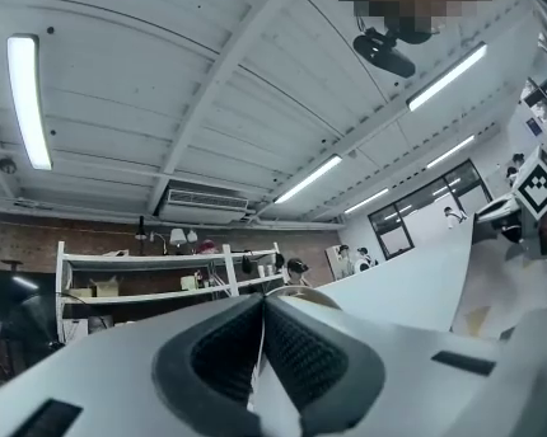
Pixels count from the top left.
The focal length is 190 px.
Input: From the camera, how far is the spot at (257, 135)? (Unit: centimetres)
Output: Approximately 206.3 centimetres
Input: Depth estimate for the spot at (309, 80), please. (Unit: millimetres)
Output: Approximately 1545 millimetres
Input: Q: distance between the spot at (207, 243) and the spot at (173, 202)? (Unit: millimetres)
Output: Approximately 733 millimetres
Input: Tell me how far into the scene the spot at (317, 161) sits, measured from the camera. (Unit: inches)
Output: Approximately 109.9 inches
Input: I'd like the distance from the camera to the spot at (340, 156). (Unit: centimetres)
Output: Approximately 228.2 centimetres
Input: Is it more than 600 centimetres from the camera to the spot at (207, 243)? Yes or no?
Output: No
